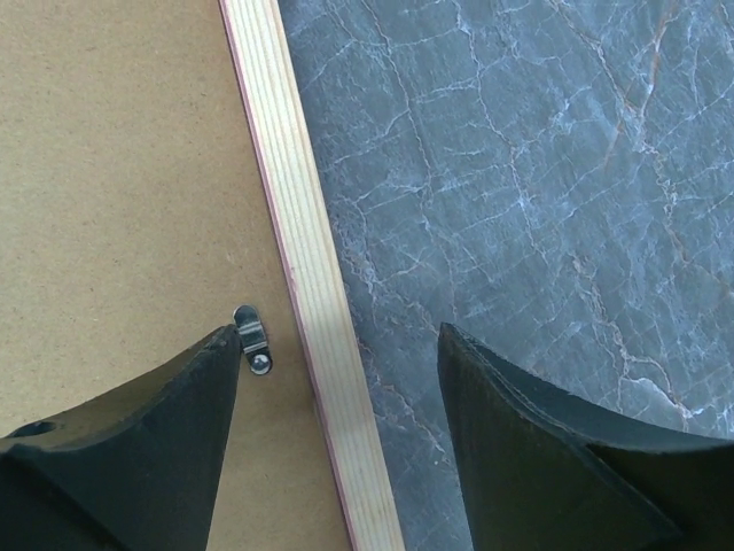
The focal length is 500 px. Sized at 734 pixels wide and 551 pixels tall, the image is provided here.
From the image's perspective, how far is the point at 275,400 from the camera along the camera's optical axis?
159mm

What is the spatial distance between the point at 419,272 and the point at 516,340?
0.048 meters

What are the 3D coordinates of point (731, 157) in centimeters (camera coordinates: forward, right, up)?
(22.0, 15.7, 5.1)

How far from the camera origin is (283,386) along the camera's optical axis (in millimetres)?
160

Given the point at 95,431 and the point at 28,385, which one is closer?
the point at 95,431

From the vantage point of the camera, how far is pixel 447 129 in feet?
0.597

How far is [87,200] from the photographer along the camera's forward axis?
5.47 inches

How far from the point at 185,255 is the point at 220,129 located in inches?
1.60

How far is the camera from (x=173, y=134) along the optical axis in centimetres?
14.7

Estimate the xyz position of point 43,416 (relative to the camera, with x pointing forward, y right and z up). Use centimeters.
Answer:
(13.5, -9.2, -4.0)

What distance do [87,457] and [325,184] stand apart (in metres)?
0.124

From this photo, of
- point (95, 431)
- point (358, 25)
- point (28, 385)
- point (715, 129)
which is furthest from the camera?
point (715, 129)

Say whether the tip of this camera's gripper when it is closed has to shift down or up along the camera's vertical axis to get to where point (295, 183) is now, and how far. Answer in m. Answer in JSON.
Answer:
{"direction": "up", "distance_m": 0.046}

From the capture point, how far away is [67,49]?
138 mm

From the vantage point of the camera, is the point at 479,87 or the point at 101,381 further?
the point at 479,87

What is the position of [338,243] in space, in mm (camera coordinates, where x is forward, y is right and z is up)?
(172, -10, 11)

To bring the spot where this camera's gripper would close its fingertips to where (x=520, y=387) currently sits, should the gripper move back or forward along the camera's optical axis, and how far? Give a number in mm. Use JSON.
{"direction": "back", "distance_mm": 54}

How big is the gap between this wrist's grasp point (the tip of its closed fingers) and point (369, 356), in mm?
31

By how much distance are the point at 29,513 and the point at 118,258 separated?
0.335 feet

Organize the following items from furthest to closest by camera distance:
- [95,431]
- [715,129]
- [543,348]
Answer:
[715,129], [543,348], [95,431]

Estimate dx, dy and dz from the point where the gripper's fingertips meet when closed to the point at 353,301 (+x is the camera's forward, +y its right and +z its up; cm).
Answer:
(2.4, 0.4, 0.9)

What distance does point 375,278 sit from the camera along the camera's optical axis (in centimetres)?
17.6

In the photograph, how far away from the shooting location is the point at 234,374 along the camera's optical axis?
13.6cm

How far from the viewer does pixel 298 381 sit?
0.529 ft

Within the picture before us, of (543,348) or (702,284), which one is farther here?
(702,284)

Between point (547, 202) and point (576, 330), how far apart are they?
0.170 ft
